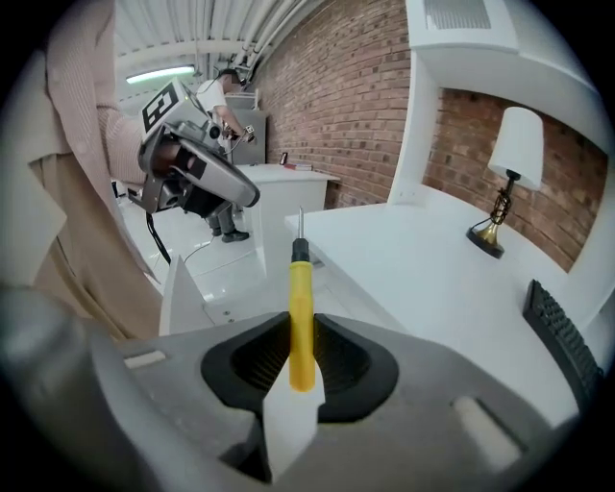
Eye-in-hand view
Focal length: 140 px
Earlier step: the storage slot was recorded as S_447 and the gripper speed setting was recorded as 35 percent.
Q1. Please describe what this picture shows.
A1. A wide-angle view shows a yellow-handled tool at a gripper in front of a white desk with a lamp, with people and a brick wall in the room.

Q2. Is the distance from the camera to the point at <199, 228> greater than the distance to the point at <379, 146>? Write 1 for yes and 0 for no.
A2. 1

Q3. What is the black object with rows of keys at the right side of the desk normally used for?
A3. It is normally used for typing input into a computer.

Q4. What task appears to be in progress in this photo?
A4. Handling a small tool with a gripper

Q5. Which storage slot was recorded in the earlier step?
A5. S_447

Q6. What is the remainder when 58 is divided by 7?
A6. 2

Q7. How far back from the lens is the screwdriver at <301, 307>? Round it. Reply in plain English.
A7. Looks like 0.11m.

